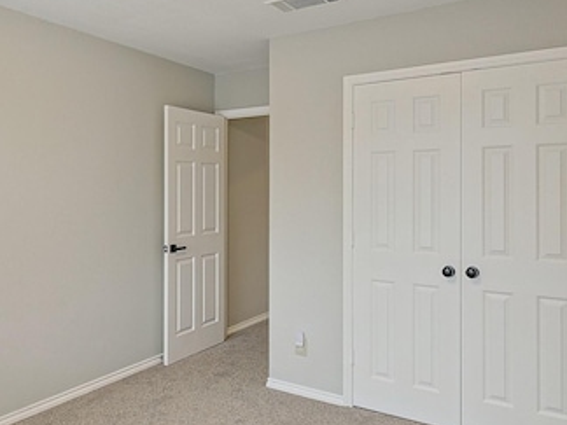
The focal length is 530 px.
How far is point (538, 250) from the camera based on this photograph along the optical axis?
302 cm

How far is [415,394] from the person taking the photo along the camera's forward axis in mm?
3346

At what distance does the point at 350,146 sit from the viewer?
3428 millimetres

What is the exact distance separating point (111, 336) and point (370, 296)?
1.80 m

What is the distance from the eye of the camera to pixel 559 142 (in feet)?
9.67

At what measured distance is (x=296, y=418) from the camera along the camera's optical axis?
328 cm

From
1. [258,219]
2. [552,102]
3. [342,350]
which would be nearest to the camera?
[552,102]

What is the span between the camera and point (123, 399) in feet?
11.0

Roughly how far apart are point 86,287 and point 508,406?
2572mm

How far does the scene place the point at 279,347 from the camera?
12.3ft

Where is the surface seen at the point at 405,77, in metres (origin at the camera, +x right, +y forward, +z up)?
(0.69, 3.28, 0.80)

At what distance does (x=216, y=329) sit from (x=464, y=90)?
2786 millimetres

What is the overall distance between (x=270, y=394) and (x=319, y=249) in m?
1.03

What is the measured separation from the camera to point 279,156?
3663 millimetres

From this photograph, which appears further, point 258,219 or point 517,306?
point 258,219

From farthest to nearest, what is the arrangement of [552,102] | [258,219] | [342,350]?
[258,219] → [342,350] → [552,102]

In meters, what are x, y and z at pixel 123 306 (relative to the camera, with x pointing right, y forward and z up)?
(-1.19, 3.79, -0.70)

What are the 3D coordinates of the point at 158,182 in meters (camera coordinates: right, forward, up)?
(-1.01, 4.12, 0.24)

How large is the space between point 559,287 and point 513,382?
559 mm

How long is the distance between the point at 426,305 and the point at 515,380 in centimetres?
56

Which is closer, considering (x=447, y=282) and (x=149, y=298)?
(x=447, y=282)

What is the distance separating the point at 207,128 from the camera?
4.44m

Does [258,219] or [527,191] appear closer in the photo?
[527,191]
